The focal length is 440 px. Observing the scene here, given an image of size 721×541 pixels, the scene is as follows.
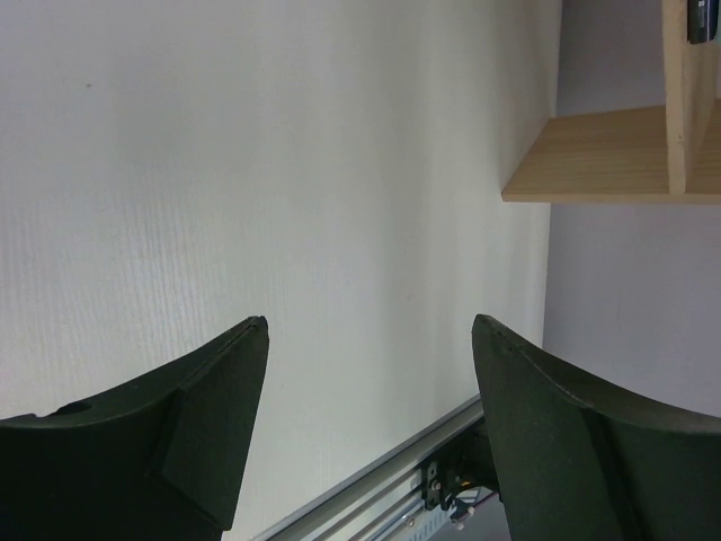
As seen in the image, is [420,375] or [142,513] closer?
[142,513]

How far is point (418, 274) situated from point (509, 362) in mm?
392

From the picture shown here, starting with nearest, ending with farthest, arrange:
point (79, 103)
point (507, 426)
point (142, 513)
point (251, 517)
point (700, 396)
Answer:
1. point (142, 513)
2. point (507, 426)
3. point (79, 103)
4. point (251, 517)
5. point (700, 396)

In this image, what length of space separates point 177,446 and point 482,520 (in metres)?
0.736

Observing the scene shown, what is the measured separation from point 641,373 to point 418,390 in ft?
1.488

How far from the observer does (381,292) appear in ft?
1.491

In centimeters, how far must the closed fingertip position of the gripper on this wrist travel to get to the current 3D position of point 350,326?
28.1

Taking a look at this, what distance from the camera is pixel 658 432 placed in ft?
0.167

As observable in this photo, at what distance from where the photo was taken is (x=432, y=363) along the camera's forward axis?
539mm

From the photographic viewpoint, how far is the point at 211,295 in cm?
31.9

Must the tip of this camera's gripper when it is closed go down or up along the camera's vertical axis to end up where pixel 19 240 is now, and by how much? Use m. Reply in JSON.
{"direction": "up", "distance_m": 0.036}

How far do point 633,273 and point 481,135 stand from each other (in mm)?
371

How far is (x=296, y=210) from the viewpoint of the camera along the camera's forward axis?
1.196ft

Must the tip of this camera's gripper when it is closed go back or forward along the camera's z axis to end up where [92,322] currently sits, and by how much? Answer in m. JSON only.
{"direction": "forward", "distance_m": 0.116}

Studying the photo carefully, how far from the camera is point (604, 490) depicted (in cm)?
6.3

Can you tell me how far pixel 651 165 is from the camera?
518 millimetres

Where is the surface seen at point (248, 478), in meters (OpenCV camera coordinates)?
(-0.098, 0.172, 0.362)

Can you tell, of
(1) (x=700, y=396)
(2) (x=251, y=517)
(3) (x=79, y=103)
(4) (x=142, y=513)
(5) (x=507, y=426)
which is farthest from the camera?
(1) (x=700, y=396)

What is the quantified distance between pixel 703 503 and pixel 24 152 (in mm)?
300

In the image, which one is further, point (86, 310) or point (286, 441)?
point (286, 441)

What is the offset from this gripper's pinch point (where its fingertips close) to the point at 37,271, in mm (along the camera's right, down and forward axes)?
(-183, -19, 93)

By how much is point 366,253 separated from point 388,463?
252 millimetres

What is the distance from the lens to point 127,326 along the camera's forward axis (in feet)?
0.917

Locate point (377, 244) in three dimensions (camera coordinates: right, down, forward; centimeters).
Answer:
(1.2, -2.7, 44.1)

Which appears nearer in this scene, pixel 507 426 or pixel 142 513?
pixel 142 513

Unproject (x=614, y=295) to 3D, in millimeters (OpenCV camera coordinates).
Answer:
(420, 41, 738)

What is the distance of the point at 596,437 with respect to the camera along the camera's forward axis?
65mm
